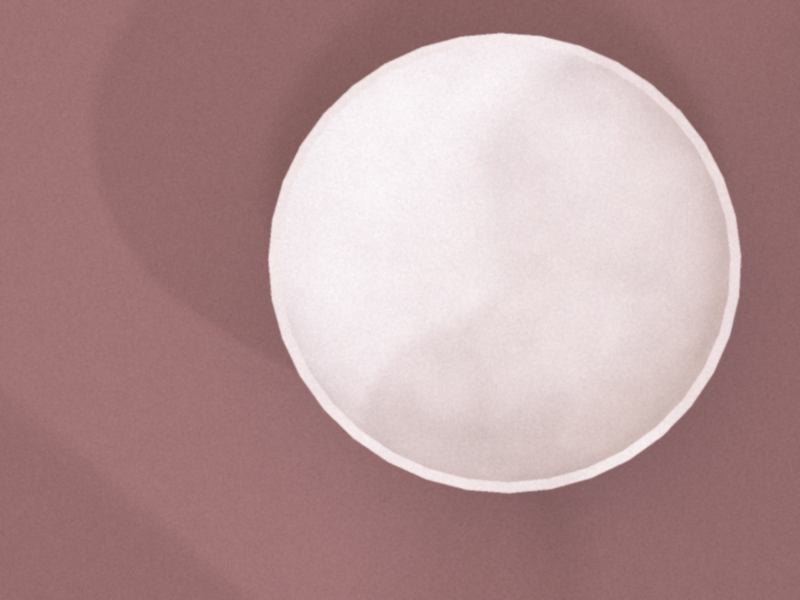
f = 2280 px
what is distance of the bowl at pixel x=504, y=263 to the camera
Use inches.
27.4 in or so.
If I'm looking through this camera, how far away is the point at x=543, y=491 (inches)?
27.0 in, roughly.
What's the spatial distance between the point at x=543, y=491 and the bowl at pixel x=504, y=263 (inches)?
It comes to 2.8 in.
How far is the point at x=560, y=318 from me, looking through this camera (inches)?
Depth: 27.3 in.
Say the depth of the point at x=301, y=159. Use inches.
The point at x=301, y=159 sits about 26.4 in away.
